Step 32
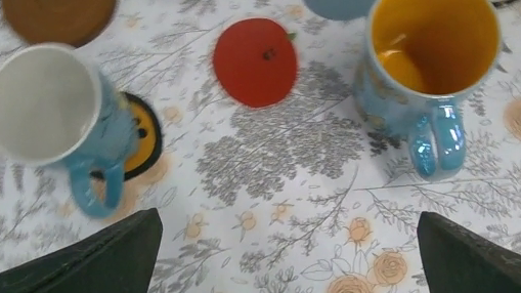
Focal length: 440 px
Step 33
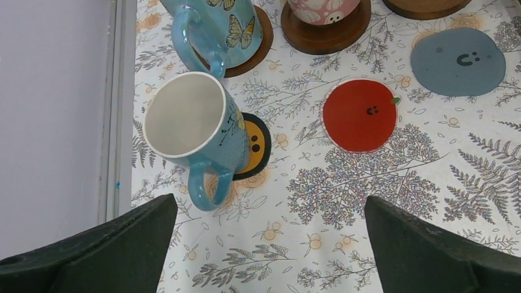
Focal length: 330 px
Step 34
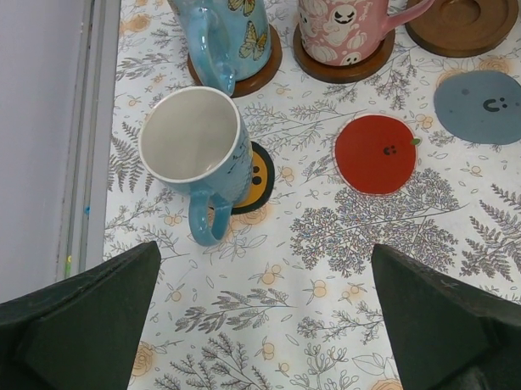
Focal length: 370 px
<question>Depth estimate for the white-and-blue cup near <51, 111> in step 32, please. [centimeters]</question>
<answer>Its depth is about 32.4 cm.</answer>
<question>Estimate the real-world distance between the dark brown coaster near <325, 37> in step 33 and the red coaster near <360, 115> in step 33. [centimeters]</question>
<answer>Best guess: 10.7 cm.</answer>
